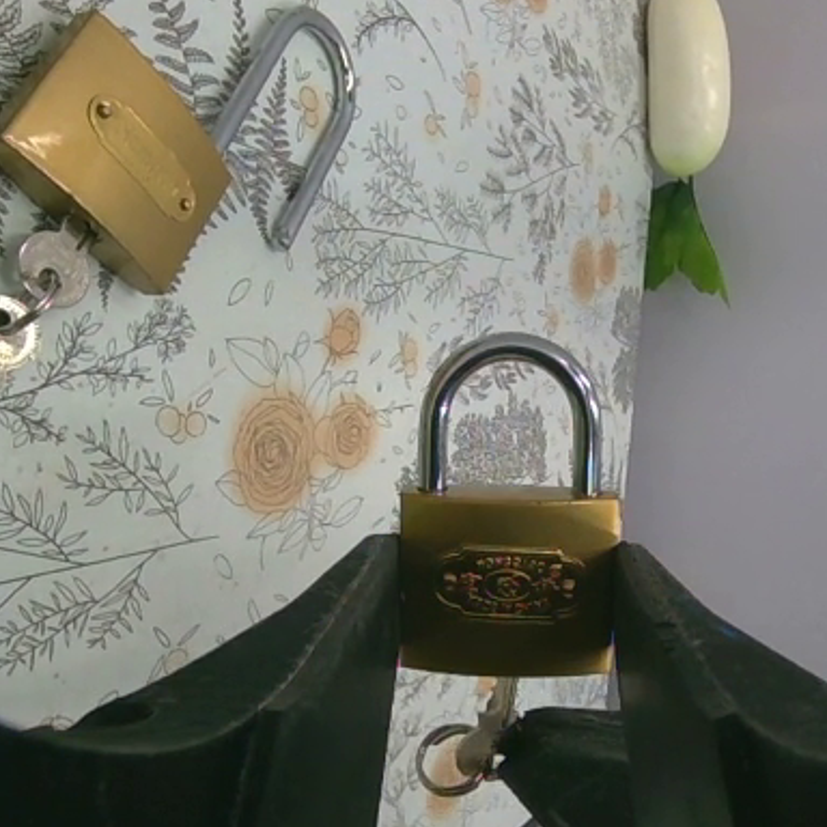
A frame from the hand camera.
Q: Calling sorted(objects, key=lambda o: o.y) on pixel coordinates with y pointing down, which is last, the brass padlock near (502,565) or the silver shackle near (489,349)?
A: the brass padlock
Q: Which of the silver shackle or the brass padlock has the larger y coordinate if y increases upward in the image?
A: the silver shackle
